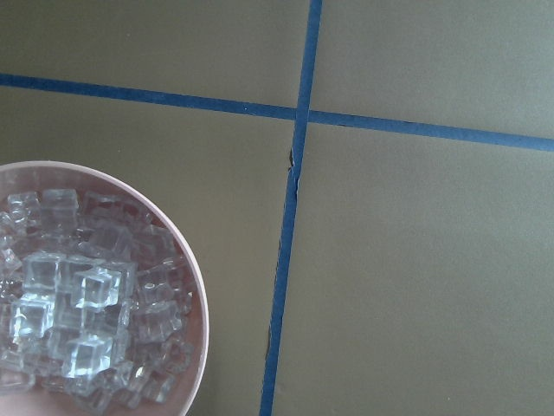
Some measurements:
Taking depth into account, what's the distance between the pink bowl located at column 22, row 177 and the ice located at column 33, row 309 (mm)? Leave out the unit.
97
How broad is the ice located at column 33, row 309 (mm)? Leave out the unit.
31
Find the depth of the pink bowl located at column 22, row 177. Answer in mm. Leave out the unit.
255
